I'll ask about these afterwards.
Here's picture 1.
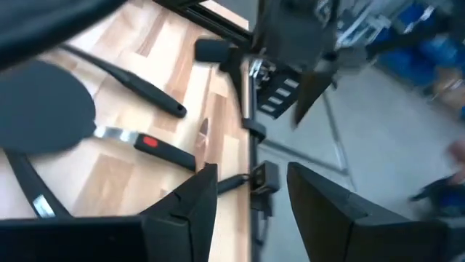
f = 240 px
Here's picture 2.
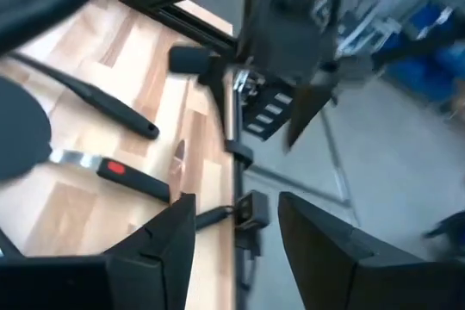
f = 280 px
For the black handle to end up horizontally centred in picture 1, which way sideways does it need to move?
right
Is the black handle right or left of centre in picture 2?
left
